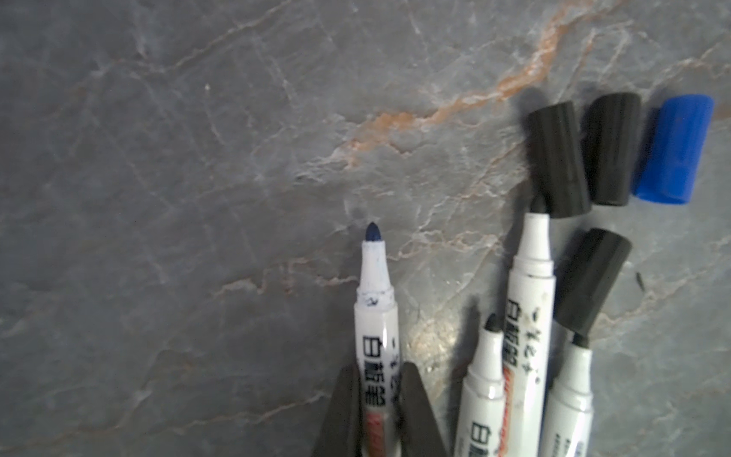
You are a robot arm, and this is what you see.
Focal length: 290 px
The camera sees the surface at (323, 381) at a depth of 9.9 centimetres.
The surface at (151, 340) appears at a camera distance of 9.1 centimetres.
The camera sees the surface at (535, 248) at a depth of 9.3 centimetres.
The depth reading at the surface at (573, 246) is 10.5 centimetres.
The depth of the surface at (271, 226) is 9.2 centimetres.
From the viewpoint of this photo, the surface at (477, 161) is 9.8 centimetres away.
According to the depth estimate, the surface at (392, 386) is 8.7 centimetres from the camera.
